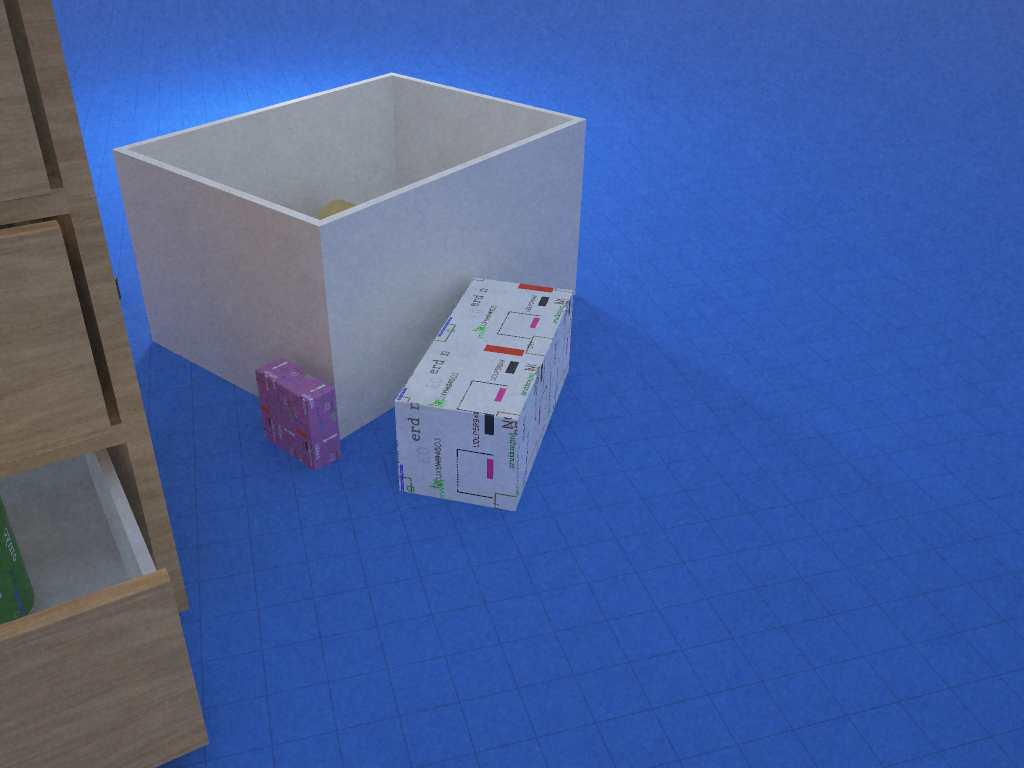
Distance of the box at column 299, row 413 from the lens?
839 mm
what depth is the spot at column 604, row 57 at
2209 mm
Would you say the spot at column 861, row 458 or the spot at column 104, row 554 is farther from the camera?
the spot at column 861, row 458
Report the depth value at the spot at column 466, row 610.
722 mm
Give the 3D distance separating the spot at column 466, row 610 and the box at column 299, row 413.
244 mm
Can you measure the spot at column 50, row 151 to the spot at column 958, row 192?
1384 mm
